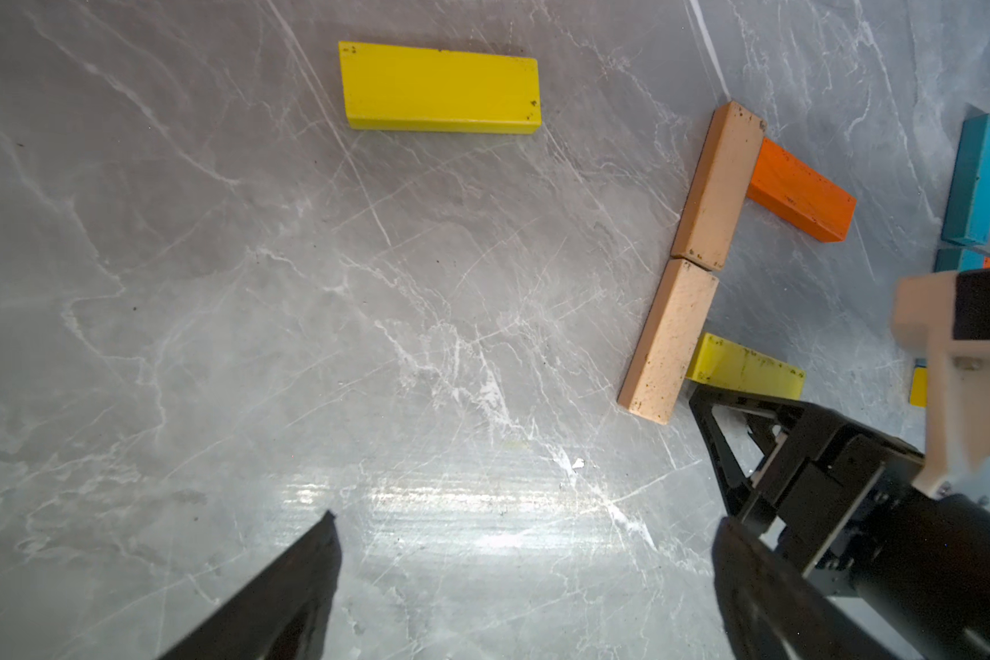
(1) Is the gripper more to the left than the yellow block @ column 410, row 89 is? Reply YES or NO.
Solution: NO.
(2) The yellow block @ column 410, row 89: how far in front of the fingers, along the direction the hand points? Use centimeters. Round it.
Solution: About 14 centimeters.
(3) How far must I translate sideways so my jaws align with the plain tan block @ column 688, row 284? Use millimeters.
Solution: 93 millimeters right to line up with the plain tan block @ column 688, row 284.
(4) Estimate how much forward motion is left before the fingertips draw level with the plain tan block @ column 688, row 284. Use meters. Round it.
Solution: 0.15 meters or so.
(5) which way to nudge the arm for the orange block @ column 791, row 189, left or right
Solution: I'm going with right.
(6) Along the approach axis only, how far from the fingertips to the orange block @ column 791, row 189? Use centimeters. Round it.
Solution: Roughly 19 centimeters.
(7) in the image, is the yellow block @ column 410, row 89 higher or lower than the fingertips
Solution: The yellow block @ column 410, row 89 is higher in the image.
